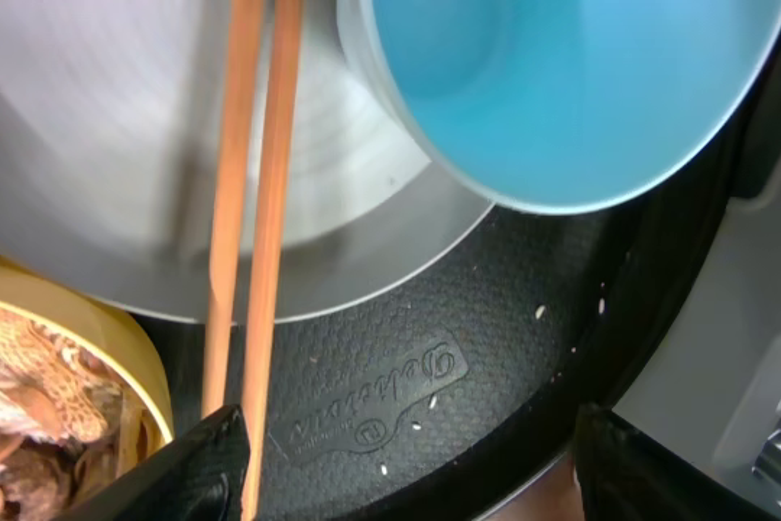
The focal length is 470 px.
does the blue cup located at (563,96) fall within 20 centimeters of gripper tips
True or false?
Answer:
true
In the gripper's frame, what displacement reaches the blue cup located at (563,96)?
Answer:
3.9 centimeters right, then 5.7 centimeters up, then 5.7 centimeters forward
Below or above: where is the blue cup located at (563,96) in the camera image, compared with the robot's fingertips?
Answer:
above
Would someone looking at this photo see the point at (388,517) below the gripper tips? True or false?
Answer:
true
